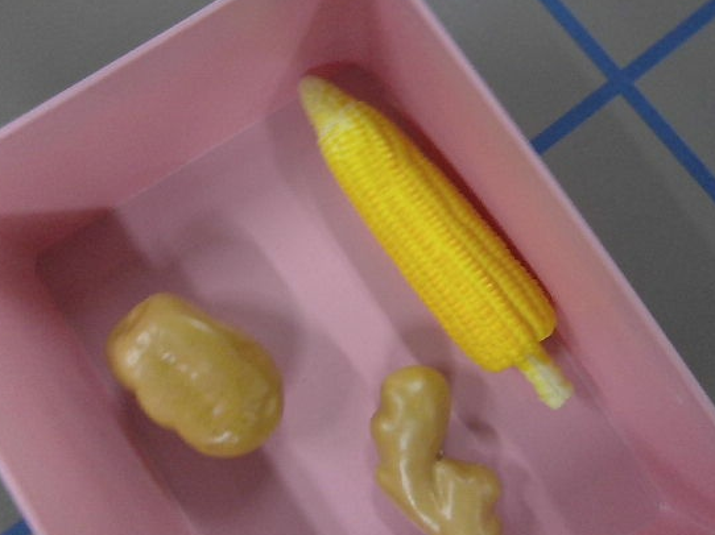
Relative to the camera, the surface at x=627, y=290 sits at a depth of 23.0 cm.
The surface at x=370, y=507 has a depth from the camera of 32.1 cm.
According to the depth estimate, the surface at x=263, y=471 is 32.4 cm from the camera.
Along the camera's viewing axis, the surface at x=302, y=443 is 32.5 cm out.
